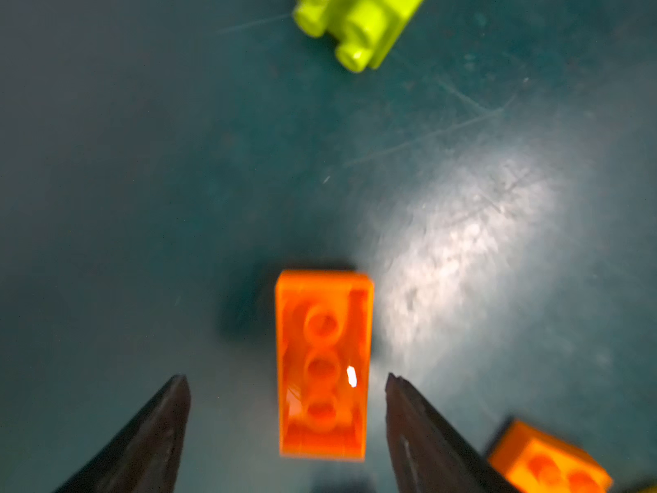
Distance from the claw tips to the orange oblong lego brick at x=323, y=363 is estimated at 0.016 meters.
